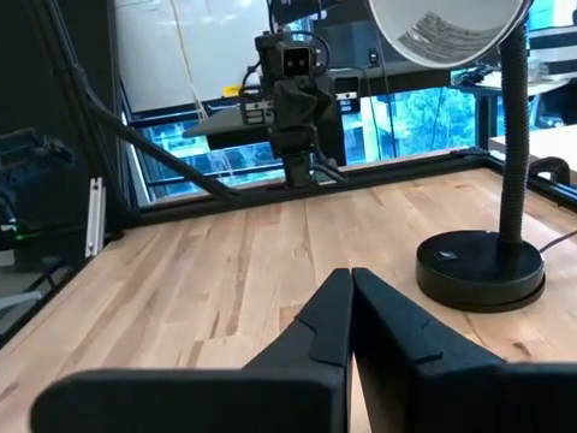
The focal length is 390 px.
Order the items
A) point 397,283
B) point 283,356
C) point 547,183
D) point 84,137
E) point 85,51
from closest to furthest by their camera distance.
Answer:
point 283,356, point 397,283, point 547,183, point 84,137, point 85,51

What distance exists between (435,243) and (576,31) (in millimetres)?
2268

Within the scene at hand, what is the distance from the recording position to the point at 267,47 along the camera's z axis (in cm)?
59.0

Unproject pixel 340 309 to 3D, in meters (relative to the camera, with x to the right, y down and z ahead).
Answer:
(0.011, 0.019, 0.078)

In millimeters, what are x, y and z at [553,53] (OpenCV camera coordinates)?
(1430, -880, 1993)

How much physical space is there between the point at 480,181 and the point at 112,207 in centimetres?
69.0

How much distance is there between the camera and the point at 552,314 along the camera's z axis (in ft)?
1.09

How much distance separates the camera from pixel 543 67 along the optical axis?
2020 mm

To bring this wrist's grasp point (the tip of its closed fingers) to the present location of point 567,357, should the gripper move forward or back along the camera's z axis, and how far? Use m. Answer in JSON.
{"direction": "forward", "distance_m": 0.177}

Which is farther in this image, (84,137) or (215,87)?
(215,87)

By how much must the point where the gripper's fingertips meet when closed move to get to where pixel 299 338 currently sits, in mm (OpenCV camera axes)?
(-16, 2, -42)

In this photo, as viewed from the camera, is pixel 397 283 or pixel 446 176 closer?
pixel 397 283

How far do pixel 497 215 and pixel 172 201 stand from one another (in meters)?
0.61

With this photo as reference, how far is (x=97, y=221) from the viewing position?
0.72 metres

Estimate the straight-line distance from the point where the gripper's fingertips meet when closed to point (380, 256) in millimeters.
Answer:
396

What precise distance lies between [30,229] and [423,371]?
926mm

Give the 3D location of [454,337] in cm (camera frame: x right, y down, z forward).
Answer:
(2.9, 2.1, 6.5)

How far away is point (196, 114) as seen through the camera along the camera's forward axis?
315.5 centimetres

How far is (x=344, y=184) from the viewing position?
0.76m

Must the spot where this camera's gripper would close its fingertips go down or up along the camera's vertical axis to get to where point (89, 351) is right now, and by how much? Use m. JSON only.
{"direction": "down", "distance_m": 0.123}

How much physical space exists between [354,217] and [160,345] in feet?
1.16

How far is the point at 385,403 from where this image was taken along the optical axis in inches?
2.76

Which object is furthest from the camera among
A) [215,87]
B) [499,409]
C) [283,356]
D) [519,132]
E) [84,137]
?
[215,87]

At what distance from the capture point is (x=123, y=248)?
2.273ft

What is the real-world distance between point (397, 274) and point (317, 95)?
0.27 m

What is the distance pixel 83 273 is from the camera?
2.044ft
